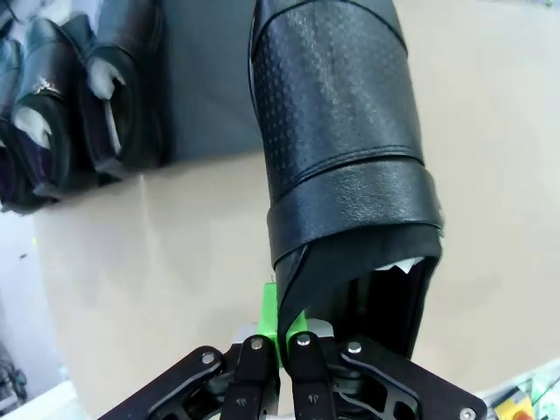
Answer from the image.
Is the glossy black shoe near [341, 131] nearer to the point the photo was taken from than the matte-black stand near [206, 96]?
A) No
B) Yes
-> B) Yes
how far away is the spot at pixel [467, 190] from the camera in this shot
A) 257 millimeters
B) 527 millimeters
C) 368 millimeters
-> C) 368 millimeters
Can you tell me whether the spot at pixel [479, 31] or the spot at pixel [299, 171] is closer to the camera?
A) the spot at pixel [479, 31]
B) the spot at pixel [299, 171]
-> B) the spot at pixel [299, 171]
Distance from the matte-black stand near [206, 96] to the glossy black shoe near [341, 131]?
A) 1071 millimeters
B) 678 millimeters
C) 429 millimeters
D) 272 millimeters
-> D) 272 millimeters
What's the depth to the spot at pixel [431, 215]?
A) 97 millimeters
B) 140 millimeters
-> A) 97 millimeters
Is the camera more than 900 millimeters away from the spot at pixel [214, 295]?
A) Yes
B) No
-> B) No
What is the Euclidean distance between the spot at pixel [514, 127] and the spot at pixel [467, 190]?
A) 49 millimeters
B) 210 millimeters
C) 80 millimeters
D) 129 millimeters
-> D) 129 millimeters
